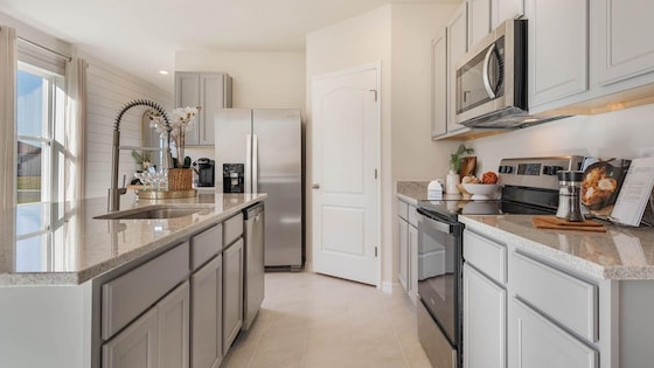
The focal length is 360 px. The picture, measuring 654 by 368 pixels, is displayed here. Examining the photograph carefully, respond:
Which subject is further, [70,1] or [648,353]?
[70,1]

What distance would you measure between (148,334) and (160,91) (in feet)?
22.0

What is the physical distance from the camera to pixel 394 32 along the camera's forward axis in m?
3.25

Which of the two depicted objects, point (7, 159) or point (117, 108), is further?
point (117, 108)

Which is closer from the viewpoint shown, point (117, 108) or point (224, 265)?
point (224, 265)

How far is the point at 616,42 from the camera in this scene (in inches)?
44.9

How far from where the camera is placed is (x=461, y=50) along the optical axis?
8.16ft

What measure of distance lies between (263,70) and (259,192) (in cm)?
167

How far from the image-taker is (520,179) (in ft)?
7.08

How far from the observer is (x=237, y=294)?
2155 millimetres

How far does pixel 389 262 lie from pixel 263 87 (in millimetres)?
2758

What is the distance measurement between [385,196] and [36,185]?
402 cm

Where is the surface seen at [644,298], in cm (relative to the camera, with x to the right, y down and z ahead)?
(73, 26, 80)

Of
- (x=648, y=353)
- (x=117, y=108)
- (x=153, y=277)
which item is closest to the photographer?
(x=648, y=353)

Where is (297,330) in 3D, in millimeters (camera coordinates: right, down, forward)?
(-200, 997, 2490)

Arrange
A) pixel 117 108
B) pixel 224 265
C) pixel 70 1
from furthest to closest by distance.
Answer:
pixel 117 108 > pixel 70 1 > pixel 224 265

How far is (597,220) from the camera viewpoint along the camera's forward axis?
1.38 meters

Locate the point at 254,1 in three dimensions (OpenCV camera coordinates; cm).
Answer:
(-66, -167, 333)

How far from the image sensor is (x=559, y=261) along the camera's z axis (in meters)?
0.93

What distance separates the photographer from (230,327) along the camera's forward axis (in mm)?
2016

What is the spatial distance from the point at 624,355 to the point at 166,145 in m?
2.40

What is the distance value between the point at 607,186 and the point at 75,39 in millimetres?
5301

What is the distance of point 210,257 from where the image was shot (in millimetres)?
1713
